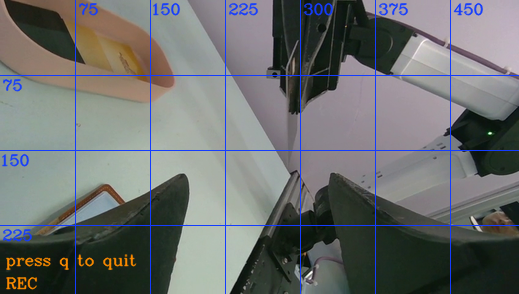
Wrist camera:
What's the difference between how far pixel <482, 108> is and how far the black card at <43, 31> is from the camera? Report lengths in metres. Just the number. 0.095
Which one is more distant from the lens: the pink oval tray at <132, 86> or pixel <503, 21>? pixel <503, 21>
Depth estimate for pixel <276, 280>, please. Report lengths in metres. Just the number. 0.418
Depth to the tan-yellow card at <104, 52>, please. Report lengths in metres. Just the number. 0.316
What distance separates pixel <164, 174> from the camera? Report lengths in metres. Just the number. 0.324
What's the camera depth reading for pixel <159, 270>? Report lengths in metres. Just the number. 0.106
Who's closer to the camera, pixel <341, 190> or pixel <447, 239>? pixel <447, 239>
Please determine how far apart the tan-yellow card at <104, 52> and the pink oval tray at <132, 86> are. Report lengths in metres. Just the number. 0.065
